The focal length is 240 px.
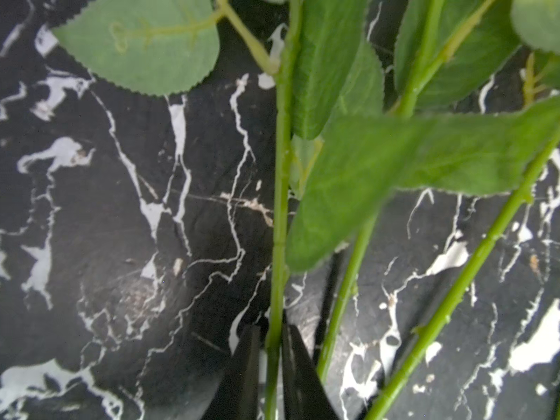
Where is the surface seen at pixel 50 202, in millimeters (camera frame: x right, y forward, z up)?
(-76, 75, 2)

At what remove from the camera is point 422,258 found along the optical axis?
10.7 centimetres

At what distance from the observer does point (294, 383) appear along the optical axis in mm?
72

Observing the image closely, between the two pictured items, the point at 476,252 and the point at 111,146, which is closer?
the point at 111,146

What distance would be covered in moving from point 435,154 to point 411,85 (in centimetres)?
2.6

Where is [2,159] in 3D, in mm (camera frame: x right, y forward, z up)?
(-88, 71, 15)

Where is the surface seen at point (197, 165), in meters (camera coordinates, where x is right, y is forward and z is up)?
(-0.030, 0.084, 0.015)

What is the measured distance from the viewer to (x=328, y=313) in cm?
10.1

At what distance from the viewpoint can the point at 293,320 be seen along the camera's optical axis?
0.10 m

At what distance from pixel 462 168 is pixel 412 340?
0.251ft

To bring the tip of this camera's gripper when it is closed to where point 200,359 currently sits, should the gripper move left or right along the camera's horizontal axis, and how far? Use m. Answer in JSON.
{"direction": "left", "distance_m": 0.029}

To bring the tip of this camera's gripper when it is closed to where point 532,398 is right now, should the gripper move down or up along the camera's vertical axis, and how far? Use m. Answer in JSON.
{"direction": "down", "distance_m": 0.044}

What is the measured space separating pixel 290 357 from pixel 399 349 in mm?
60

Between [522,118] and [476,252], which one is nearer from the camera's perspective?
[522,118]

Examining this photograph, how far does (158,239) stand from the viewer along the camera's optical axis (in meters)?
0.08

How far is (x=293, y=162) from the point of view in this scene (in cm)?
8.5

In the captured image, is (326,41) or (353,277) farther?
(353,277)

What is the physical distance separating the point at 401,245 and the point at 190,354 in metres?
0.10

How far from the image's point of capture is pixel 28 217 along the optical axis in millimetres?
74

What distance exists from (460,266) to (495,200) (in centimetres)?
3.3

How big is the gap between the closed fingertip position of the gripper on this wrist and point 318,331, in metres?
0.02

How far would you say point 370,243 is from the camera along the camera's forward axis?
0.10 m

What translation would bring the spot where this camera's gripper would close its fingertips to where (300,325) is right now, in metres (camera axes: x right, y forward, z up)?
(0.011, 0.003, 0.004)

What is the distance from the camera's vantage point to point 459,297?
4.34 inches

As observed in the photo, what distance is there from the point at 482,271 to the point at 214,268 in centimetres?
12.4
